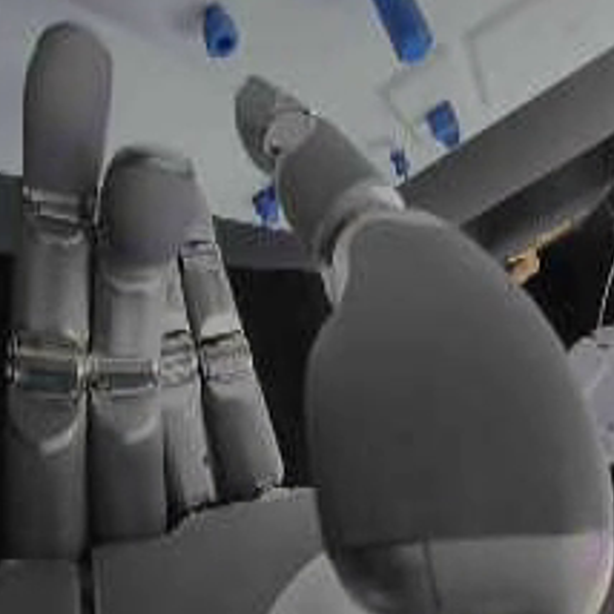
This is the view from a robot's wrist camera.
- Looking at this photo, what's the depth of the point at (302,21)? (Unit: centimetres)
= 16.4
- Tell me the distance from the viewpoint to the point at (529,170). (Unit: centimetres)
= 59.3
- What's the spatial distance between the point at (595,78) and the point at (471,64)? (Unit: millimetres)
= 248
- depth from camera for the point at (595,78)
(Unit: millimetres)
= 342
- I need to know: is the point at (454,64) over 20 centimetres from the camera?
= yes
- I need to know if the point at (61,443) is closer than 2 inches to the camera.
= no
